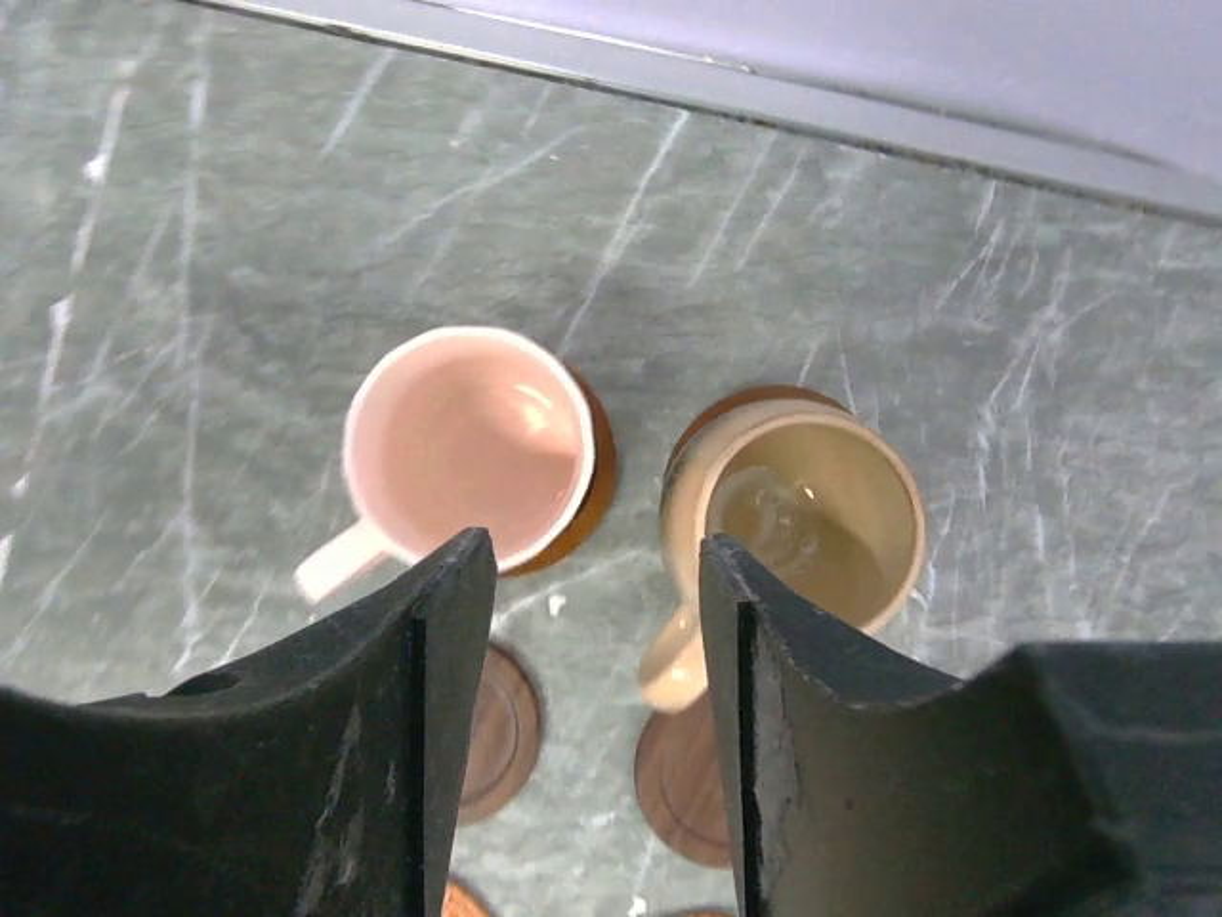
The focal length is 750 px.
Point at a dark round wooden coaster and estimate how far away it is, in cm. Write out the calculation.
Location: (506, 726)
Edge pixels: (494, 810), (517, 662)
Size in pixels = sqrt((517 - 494)^2 + (810 - 662)^2) = 150 px
Actual size: about 6.9 cm
Depth = focal length * actual size / size in pixels = 750 * 6.9 / 150 = 34.5 cm
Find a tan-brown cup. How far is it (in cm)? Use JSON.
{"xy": [787, 476], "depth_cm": 33.9}
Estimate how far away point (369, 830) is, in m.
0.078
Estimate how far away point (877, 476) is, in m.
0.285
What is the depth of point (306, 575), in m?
0.269
